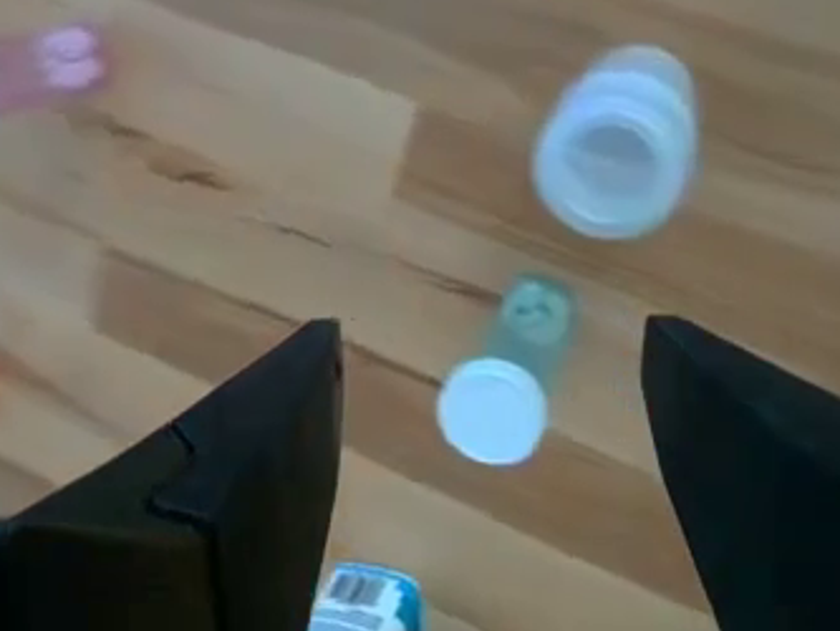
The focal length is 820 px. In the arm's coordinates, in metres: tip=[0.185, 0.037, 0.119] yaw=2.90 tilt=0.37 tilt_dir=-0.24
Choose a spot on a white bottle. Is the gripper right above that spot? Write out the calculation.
White bottle: pixel (616, 147)
Where the gripper would land: (605, 185)
Error right in the picture ≈ 0.001 m
Error up in the picture ≈ 0.008 m
Picture right, in the arm's axes = (cos(yaw), sin(yaw)) = (cos(2.90), sin(2.90)) = (-0.971, 0.239)
Picture up, in the arm's axes = (-sin(yaw), cos(yaw)) = (-0.239, -0.971)
Move = error right × picture right + error up × picture up = 0.001 × (-0.971, 0.239) + 0.008 × (-0.239, -0.971) = (-0.003, -0.008) m
New position = tip + move = (0.185, 0.037) + (-0.003, -0.008) = (0.182, 0.029) m
Length of the move = √((-0.003)² + (-0.008)²) = 0.009 m
Lined up (within 0.02 m)? 0.009 < 0.02, so yes
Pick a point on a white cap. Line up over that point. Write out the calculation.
White cap: pixel (493, 397)
Where the gripper would land: (605, 185)
Error right in the picture ≈ -0.023 m
Error up in the picture ≈ -0.057 m
Picture right, in the arm's axes = (cos(yaw), sin(yaw)) = (cos(2.90), sin(2.90)) = (-0.971, 0.239)
Picture up, in the arm's axes = (-sin(yaw), cos(yaw)) = (-0.239, -0.971)
Move = error right × picture right + error up × picture up = -0.023 × (-0.971, 0.239) + (-0.057) × (-0.239, -0.971) = (0.036, 0.050) m
New position = tip + move = (0.185, 0.037) + (0.036, 0.050) = (0.221, 0.087) m
Length of the move = √(0.036² + 0.050²) = 0.062 m
Lined up to begin with (within 0.02 m)? 0.062 ≥ 0.02, so no
